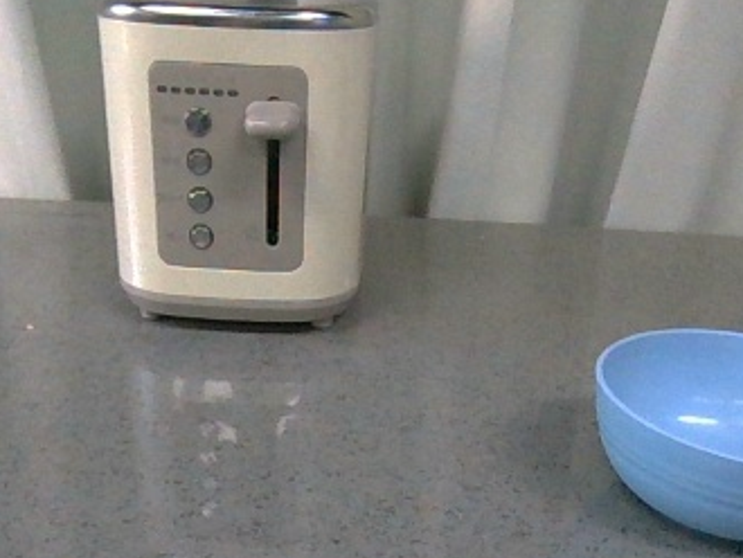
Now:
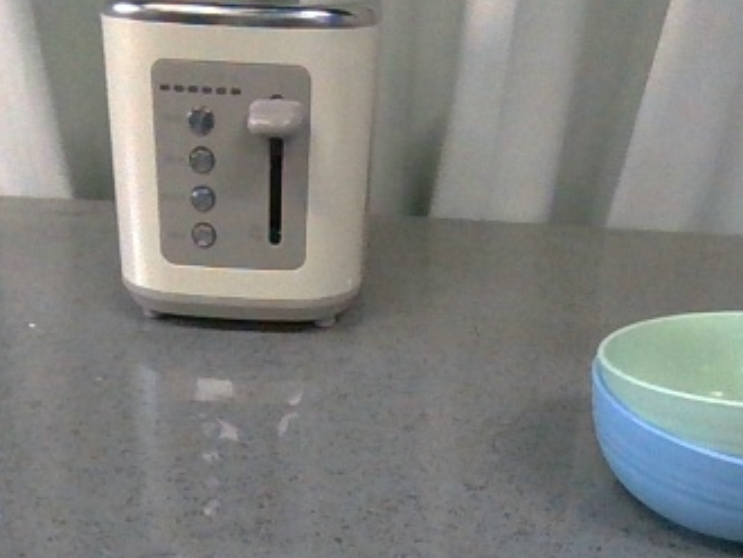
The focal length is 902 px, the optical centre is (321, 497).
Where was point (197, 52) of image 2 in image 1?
[194, 54]
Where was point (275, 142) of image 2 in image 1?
[272, 144]
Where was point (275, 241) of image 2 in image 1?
[273, 243]
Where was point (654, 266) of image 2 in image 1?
[651, 267]
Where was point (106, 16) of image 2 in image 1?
[104, 18]
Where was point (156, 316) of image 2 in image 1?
[153, 317]
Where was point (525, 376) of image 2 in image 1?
[523, 377]
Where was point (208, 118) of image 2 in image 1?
[205, 119]
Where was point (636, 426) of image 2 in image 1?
[632, 427]
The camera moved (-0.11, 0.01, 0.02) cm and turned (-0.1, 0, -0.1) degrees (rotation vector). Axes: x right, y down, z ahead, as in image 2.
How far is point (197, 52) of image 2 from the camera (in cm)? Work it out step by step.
Match in image 1: (194, 54)
Lens distortion: small
Without the rotation = (194, 54) rotated by (0.1, 0, 0.1) degrees = (195, 52)
Shift in x = 195 - 197 = -2 px, too small to triangulate
Depth by eye: about 46.2 cm
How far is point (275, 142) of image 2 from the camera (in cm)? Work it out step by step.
Match in image 1: (272, 144)
Lens distortion: small
Without the rotation = (272, 144) rotated by (0.1, 0, 0.1) degrees = (273, 142)
Shift in x = 273 - 275 = -2 px, too small to triangulate
Depth by eye: about 48.7 cm
